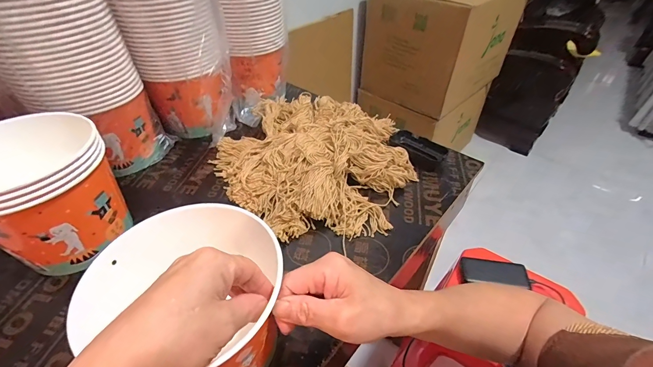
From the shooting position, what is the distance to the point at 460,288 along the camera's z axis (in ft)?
1.103

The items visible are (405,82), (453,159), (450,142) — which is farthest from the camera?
(450,142)

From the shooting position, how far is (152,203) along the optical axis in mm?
511

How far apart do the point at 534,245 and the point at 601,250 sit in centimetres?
29.4

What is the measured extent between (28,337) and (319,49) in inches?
56.69

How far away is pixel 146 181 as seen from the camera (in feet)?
1.798

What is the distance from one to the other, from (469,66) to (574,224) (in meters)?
0.940

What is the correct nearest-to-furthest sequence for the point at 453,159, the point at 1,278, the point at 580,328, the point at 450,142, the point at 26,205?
the point at 580,328, the point at 26,205, the point at 1,278, the point at 453,159, the point at 450,142

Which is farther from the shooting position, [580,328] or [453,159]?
[453,159]

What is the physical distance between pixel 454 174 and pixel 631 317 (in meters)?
1.323

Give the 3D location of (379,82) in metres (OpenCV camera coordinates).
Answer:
(0.248, -0.475, 1.450)

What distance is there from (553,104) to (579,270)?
1.337 meters

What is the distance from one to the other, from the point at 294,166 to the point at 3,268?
41.6 centimetres

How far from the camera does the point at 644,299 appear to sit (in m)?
1.250

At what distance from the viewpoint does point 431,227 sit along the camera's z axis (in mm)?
469

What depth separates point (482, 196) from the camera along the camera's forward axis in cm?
162.0

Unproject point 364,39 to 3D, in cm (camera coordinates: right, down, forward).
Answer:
(16.5, -62.6, 134.0)

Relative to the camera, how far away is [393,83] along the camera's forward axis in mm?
1397

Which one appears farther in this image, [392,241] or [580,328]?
[392,241]

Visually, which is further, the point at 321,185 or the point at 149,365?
the point at 321,185

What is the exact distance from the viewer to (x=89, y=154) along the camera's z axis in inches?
14.83

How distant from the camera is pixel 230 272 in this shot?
0.210 meters

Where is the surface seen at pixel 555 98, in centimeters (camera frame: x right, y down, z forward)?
(155.6, -57.8, 209.1)
